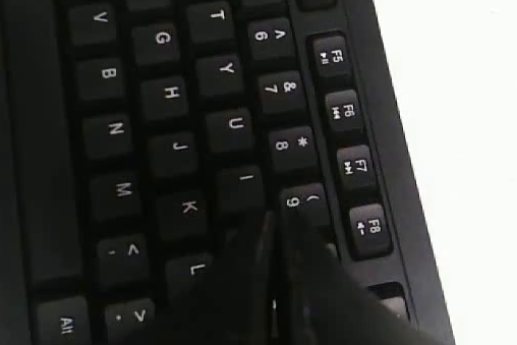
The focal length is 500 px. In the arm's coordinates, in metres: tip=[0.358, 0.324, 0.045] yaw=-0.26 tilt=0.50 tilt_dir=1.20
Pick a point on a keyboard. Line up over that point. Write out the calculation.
Keyboard: at (170, 70)
Going straight down, the gripper lands at: (265, 255)
Error right in the picture ≈ -0.032 m
Error up in the picture ≈ 0.060 m
Picture right, in the arm's axes = (cos(yaw), sin(yaw)) = (cos(-0.26), sin(-0.26)) = (0.966, -0.257)
Picture up, in the arm's axes = (-sin(yaw), cos(yaw)) = (0.257, 0.966)
Move = error right · picture right + error up · picture up = -0.032 · (0.966, -0.257) + 0.060 · (0.257, 0.966) = (-0.015, 0.066) m
Target = tip + move = (0.358, 0.324) + (-0.015, 0.066) = (0.343, 0.390) m
Length of the move = √((-0.015)² + 0.066²) = 0.068 m
Lined up before the move (within 0.02 m)? 0.068 ≥ 0.02, so no
